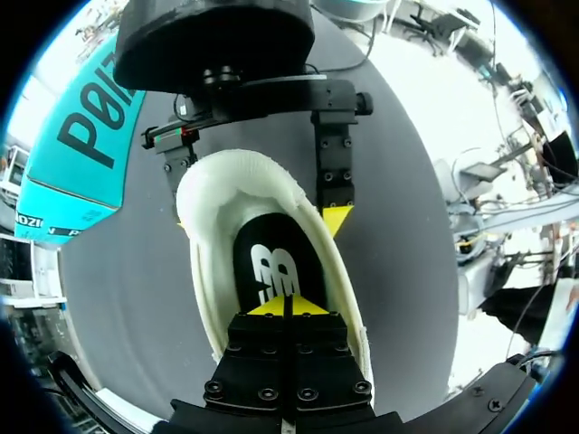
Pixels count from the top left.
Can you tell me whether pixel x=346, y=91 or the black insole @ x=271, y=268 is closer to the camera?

Pixel x=346, y=91, it seems.

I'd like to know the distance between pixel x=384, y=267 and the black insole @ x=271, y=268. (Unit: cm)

It comes to 11 cm.

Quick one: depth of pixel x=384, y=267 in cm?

It's 16 cm away.

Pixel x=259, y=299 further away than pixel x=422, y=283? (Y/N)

N.

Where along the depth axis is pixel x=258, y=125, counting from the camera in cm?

Its depth is about 19 cm.

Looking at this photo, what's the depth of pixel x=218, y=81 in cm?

I'd estimate 6 cm.

